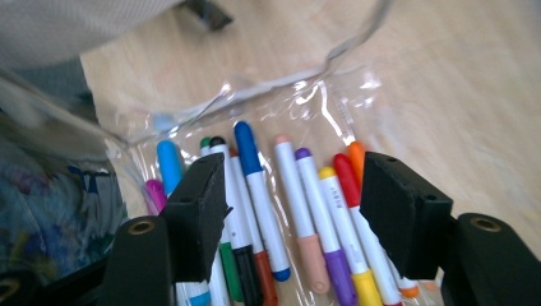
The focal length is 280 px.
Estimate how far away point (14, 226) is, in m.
0.246
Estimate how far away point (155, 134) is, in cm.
24.5
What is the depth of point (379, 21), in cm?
28.7
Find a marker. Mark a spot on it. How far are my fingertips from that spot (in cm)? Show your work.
Where the fingertips would meet: at (292, 169), depth ≈ 11.2 cm
Marker: at (253, 170), depth ≈ 23.3 cm
Forward = object depth - fingertip depth = 23.3 - 11.2 = 12.1 cm
Right of the fingertips ≈ -2.3 cm
Down from the fingertips ≈ 0.8 cm
Distance = sqrt(forward^2 + right^2 + down^2) = sqrt(12.1^2 + (-2.3)^2 + 0.8^2) = 12.3 cm
